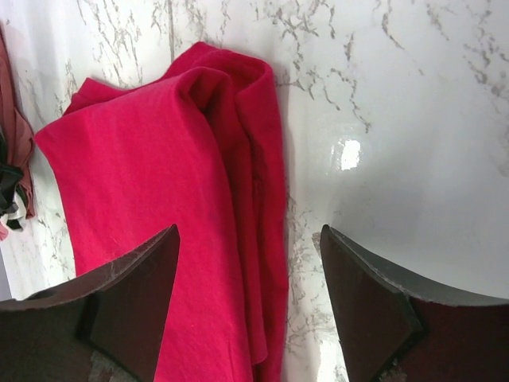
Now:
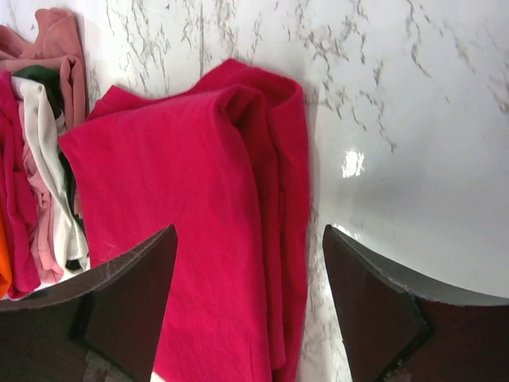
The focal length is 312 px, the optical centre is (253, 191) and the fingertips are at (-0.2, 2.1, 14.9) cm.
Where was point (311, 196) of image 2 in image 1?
[287, 183]
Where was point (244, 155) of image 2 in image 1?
[212, 142]
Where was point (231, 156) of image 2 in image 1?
[198, 143]
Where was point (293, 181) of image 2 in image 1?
[267, 168]
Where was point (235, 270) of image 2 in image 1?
[211, 264]
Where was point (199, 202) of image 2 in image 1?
[172, 195]
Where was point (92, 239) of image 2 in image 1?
[75, 237]
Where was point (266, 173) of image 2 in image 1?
[238, 160]
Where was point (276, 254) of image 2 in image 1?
[253, 245]
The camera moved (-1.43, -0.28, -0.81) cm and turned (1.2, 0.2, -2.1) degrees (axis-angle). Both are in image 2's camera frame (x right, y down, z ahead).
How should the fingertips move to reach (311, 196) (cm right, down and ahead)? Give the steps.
Match in image 1: (287, 183)
Lens distortion: small
Corrected for the turn = (287, 183) rotated by (-1.2, -0.2, 2.1) degrees = (286, 191)
Shift in x = 286 − 311 = -25 px
Pixels from centre = 286 − 253 = 33 px
Depth = (focal length × move right − pixels from centre × move ahead) ÷ shift = (312 × (-1.43) − 33 × (-0.81)) ÷ (-25) = (-446.16 − (-26.73)) ÷ (-25) = -419.43 ÷ (-25) = 16.8 cm
Right of the camera = (x − centre x) × depth ÷ focal length = (311 − 253) × 16.8 ÷ 312 = 3.1 cm
Down from the camera = (y − centre y) × depth ÷ focal length = (196 − 191) × 16.8 ÷ 312 = 0.3 cm
Offset = (right, down, depth) − fingertips = (3.1, 0.3, 16.8) − (-0.2, 2.1, 14.9) = (3.3, -1.8, 1.9) cm
Would closing now pinch that exact spot? no
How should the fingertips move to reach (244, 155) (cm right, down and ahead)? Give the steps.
Match in image 1: (212, 142)
Lens distortion: small
Corrected for the turn = (212, 142) rotated by (-1.2, -0.2, 2.1) degrees = (213, 147)
Shift in x = 213 − 244 = -31 px
Pixels from centre = 213 − 253 = -40 px
Depth = (focal length × move right − pixels from centre × move ahead) ÷ shift = (312 × (-1.43) − (-40) × (-0.81)) ÷ (-31) = (-446.16 − 32.4) ÷ (-31) = -478.56 ÷ (-31) = 15.4 cm
Right of the camera = (x − centre x) × depth ÷ focal length = (244 − 253) × 15.4 ÷ 312 = -0.4 cm
Down from the camera = (y − centre y) × depth ÷ focal length = (155 − 191) × 15.4 ÷ 312 = -1.8 cm
Offset = (right, down, depth) − fingertips = (-0.4, -1.8, 15.4) − (-0.2, 2.1, 14.9) = (-0.2, -3.9, 0.5) cm
Would closing now pinch that exact spot? no
